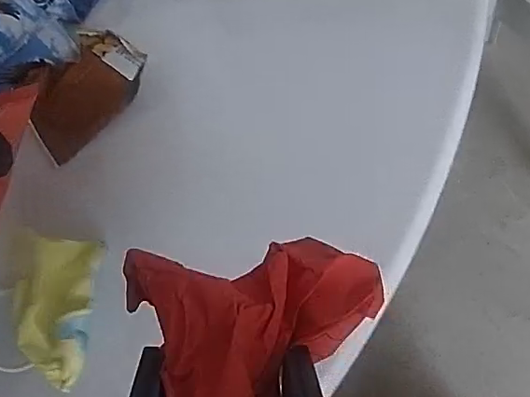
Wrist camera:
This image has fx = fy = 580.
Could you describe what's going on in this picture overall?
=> A gripper at the bottom edge is at a crumpled red piece of material over a white surface with a curved edge. To the left are a crumpled yellow item, a brown box-like item, something blue and white, and part of another red or orange item. A plain grey floor shows on the right.
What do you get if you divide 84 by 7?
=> 84 divided by 7 is 12.
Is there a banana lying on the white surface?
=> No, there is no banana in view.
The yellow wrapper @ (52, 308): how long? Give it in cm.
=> 5.5 cm
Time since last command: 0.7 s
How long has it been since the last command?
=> 0.7 seconds
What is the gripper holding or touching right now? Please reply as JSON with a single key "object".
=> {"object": "crumpled red material"}
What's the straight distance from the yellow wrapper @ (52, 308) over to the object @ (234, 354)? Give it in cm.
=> 12.6 cm
